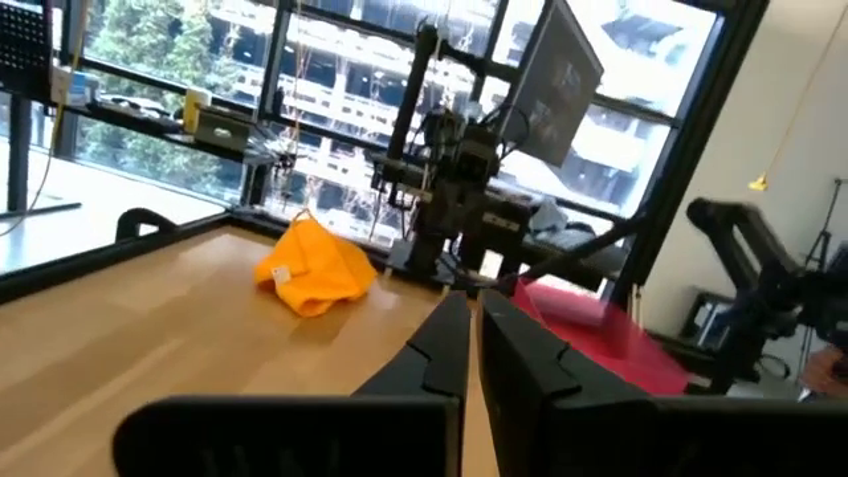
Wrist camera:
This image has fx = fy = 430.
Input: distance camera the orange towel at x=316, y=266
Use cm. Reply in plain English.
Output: In this image, the depth of the orange towel at x=316, y=266 is roughly 58.6 cm.
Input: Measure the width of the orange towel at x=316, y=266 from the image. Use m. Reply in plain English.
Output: From the image, the width of the orange towel at x=316, y=266 is estimated at 0.131 m.
